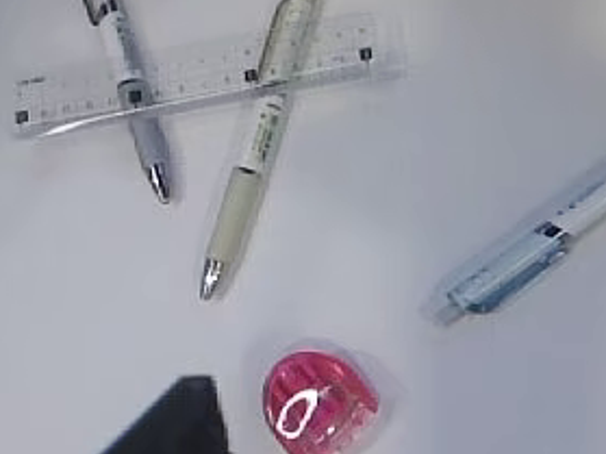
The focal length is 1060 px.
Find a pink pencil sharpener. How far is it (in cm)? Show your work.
Location: (320, 402)
Edges: (280, 361), (351, 446)
Size in the image = sqrt((351 - 280)**2 + (446 - 361)**2) = 111 px
Actual size ~ 4.2 cm
Depth = focal length * actual size / size in the image = 1060 * 4.2 / 111 = 40.1 cm
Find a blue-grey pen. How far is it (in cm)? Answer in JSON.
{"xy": [541, 250], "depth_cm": 41.4}
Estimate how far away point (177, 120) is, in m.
0.457
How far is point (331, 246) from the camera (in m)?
0.435
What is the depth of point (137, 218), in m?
0.450
